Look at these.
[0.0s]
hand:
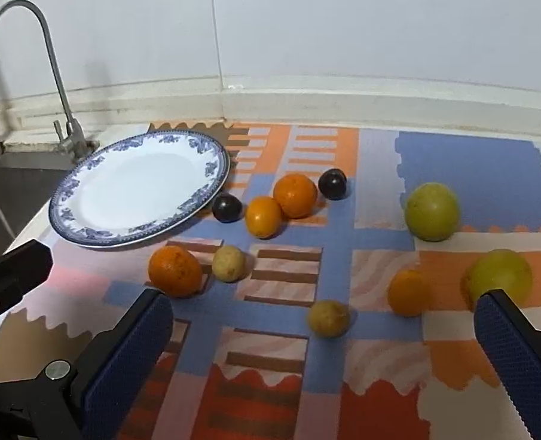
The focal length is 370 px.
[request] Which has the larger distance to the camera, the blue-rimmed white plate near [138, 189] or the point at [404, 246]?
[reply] blue-rimmed white plate near [138, 189]
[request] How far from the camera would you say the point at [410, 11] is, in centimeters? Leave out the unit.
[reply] 36.8
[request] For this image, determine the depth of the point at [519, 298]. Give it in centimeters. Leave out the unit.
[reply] 20.1
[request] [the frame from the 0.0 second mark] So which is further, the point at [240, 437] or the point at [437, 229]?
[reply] point at [437, 229]
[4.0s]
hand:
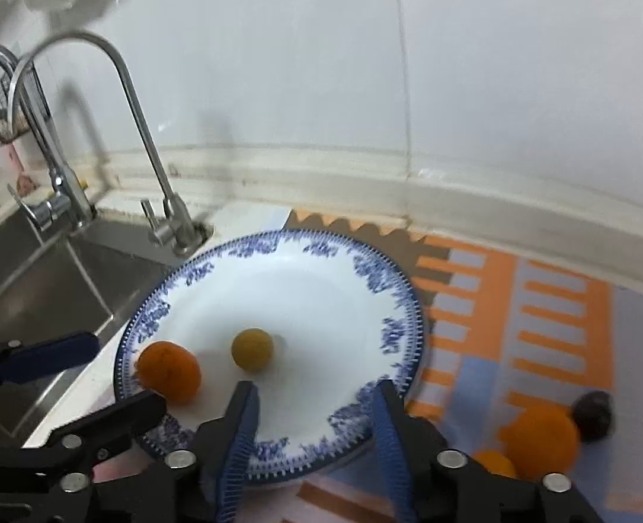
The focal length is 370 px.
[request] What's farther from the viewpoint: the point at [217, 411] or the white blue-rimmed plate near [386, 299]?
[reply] white blue-rimmed plate near [386, 299]
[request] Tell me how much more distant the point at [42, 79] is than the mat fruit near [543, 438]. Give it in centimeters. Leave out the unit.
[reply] 33.5
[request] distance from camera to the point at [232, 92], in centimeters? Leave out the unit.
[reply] 34.5
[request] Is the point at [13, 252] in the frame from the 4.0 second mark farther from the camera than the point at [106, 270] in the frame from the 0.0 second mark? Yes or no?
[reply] yes
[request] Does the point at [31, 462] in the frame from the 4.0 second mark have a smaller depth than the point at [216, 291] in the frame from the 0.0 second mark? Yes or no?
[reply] yes
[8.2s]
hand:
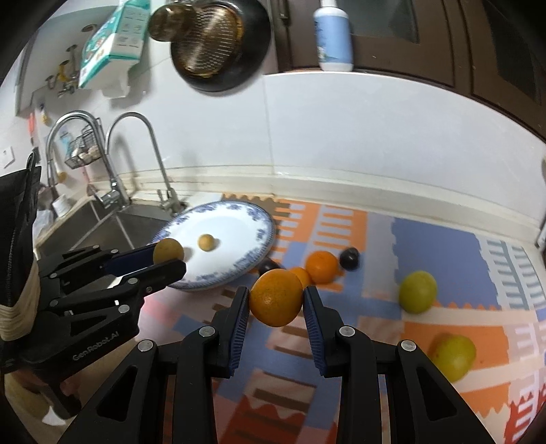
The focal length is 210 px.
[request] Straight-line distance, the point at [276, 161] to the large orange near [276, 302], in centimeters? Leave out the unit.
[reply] 34.6
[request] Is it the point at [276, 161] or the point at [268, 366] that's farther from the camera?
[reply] point at [276, 161]
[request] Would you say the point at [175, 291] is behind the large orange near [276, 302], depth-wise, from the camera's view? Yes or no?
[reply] yes
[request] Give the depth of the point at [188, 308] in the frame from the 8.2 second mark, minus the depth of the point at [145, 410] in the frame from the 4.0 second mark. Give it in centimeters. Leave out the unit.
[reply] 11.8
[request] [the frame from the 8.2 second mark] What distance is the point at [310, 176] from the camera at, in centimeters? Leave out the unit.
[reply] 39.4
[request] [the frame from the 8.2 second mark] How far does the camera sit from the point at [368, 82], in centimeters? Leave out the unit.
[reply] 24.7
